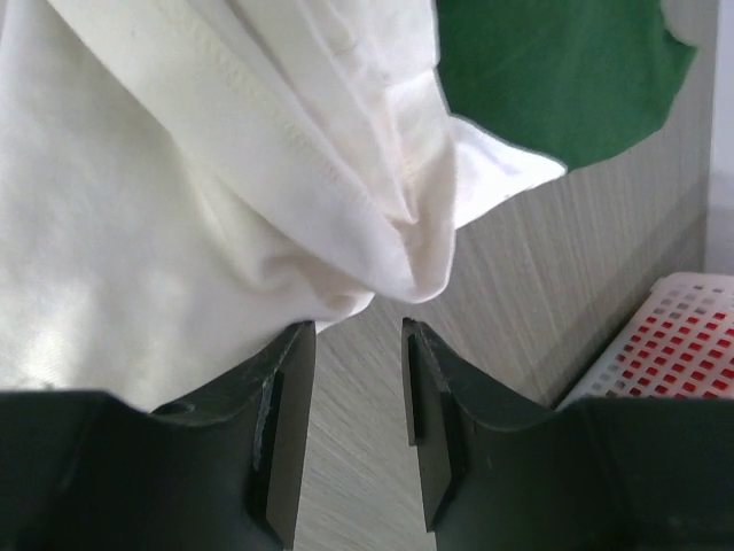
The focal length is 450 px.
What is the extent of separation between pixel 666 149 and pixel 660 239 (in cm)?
8.2

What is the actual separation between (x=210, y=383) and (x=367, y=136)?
0.088 meters

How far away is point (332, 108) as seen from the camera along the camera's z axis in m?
0.128

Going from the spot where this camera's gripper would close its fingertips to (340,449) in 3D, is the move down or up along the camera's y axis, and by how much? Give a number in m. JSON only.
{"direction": "down", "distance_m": 0.083}

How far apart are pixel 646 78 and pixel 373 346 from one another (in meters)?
0.209

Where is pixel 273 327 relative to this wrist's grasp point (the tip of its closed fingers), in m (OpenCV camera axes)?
(-0.031, 0.001, 0.010)

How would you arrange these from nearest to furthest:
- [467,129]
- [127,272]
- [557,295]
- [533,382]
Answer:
[127,272] → [467,129] → [557,295] → [533,382]

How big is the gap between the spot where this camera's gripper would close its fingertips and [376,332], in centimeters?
9.0

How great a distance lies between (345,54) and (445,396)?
0.100 m

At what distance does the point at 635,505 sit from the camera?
0.098ft

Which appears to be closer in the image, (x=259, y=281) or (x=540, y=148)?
(x=259, y=281)

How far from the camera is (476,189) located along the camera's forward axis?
0.187 meters

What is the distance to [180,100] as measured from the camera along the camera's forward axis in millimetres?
110

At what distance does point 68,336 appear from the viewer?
0.154 meters

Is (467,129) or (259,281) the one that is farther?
(467,129)

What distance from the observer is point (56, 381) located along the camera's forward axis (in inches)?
6.23

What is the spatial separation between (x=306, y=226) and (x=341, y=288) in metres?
0.030

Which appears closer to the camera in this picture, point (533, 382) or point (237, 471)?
point (237, 471)

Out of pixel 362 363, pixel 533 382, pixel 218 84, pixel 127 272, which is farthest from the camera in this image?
pixel 533 382

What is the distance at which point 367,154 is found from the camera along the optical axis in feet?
0.466

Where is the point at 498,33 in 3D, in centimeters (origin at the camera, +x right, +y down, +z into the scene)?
(5.0, -9.3, 17.1)

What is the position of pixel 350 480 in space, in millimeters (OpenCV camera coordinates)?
(-11, 127, 276)

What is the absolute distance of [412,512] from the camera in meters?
0.329

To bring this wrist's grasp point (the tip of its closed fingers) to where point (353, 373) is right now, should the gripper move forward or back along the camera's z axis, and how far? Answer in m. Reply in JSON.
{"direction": "forward", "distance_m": 0.092}

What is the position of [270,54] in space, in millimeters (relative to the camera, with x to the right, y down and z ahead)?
(-26, -57, 115)

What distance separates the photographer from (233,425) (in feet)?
0.198

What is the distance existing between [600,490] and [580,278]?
1.068 feet
